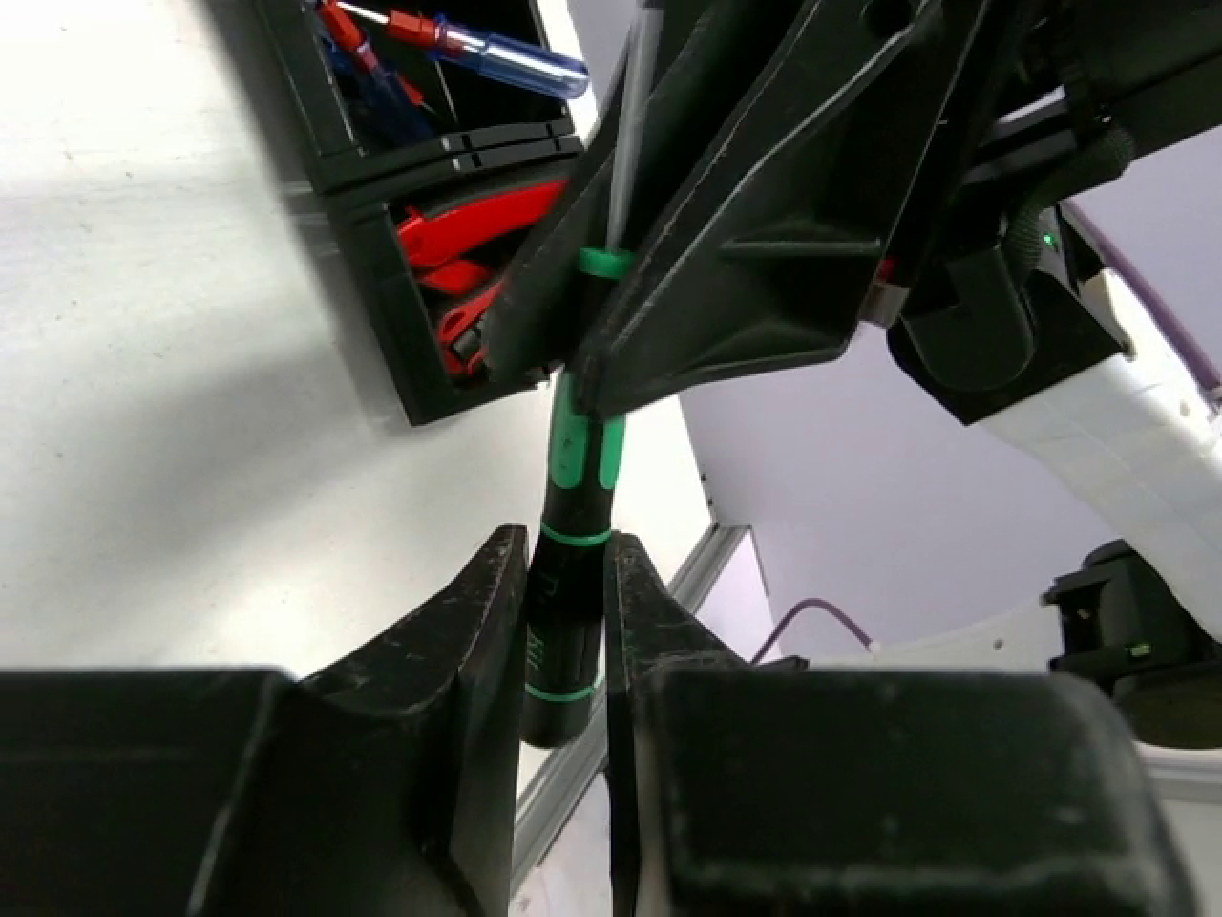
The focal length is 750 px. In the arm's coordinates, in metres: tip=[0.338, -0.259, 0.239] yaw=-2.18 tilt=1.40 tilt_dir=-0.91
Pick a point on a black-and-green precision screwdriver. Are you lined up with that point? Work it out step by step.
Black-and-green precision screwdriver: pixel (583, 447)
Spot straight below the gripper: (569, 550)
Offset right in the picture ≈ -0.019 m
Offset up in the picture ≈ 0.013 m
Picture right, in the arm's axes = (cos(yaw), sin(yaw)) = (cos(-2.18), sin(-2.18)) = (-0.572, -0.820)
Picture up, in the arm's axes = (-sin(yaw), cos(yaw)) = (0.820, -0.572)
Move = offset right · picture right + offset up · picture up = -0.019 · (-0.572, -0.820) + 0.013 · (0.820, -0.572) = (0.022, 0.008) m
Target = tip + move = (0.338, -0.259) + (0.022, 0.008) = (0.360, -0.251) m
Length of the move = √(0.022² + 0.008²) = 0.023 m
Lined up (within 0.02 m)? 0.023 ≥ 0.02, so no
